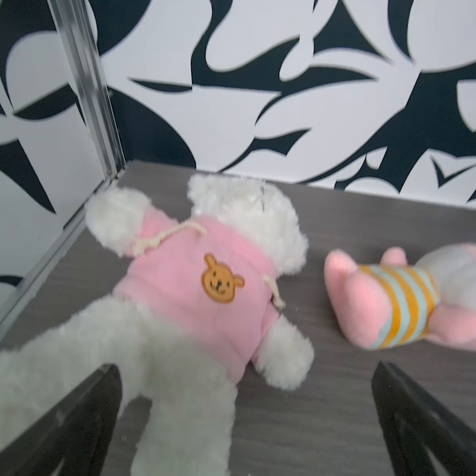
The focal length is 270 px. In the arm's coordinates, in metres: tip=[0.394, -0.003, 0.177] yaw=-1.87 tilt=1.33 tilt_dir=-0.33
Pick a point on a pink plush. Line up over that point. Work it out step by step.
Pink plush: at (463, 301)
Spot straight below the gripper: (227, 458)
Error right in the picture ≈ 0.199 m
Error up in the picture ≈ 0.096 m
Picture right, in the arm's axes = (cos(yaw), sin(yaw)) = (cos(-1.87), sin(-1.87)) = (-0.295, -0.956)
Picture up, in the arm's axes = (-sin(yaw), cos(yaw)) = (0.956, -0.295)
Move = error right × picture right + error up × picture up = 0.199 × (-0.295, -0.956) + 0.096 × (0.956, -0.295) = (0.033, -0.219) m
Goal = tip + move = (0.394, -0.003) + (0.033, -0.219) = (0.427, -0.222) m
Distance to move = √(0.033² + (-0.219)²) = 0.221 m
Lined up before moving (within 0.02 m)? 0.221 ≥ 0.02, so no
